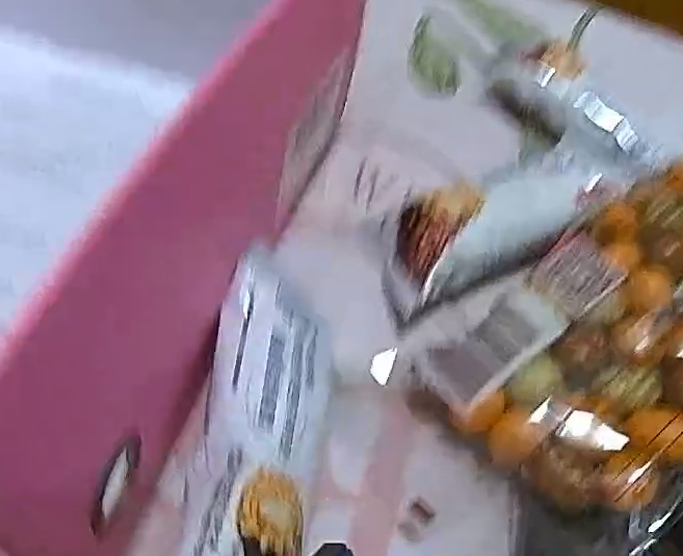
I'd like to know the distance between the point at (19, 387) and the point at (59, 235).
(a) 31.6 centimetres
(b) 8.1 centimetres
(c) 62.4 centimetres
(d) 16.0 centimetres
(d)
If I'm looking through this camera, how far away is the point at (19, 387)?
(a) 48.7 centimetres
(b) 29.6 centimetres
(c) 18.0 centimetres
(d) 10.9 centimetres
(d)
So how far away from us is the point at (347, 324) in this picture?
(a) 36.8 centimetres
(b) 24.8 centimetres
(b)
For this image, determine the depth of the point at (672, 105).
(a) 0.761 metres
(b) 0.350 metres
(b)
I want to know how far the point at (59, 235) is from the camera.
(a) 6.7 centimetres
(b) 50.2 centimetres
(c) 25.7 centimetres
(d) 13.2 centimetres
(c)
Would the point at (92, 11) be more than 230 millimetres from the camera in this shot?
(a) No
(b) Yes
(b)
